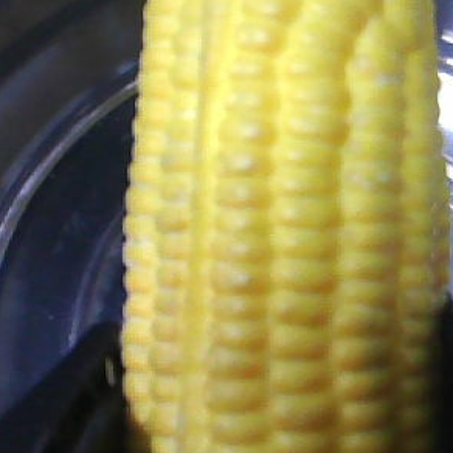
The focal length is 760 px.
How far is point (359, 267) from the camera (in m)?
0.092
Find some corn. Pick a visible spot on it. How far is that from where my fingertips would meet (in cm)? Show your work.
Where the fingertips would meet: pixel (284, 376), depth ≈ 11.7 cm
Corn: pixel (289, 224), depth ≈ 9.1 cm
Ahead = object depth - fingertip depth = 9.1 - 11.7 = -2.6 cm
Right of the fingertips ≈ 0.0 cm
Down from the fingertips ≈ -2.5 cm
Total distance = √(ahead² + right² + down²) = √((-2.6)² + 0.0² + (-2.5)²) = 3.6 cm
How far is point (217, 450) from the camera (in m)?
0.085
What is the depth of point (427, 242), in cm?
10.0
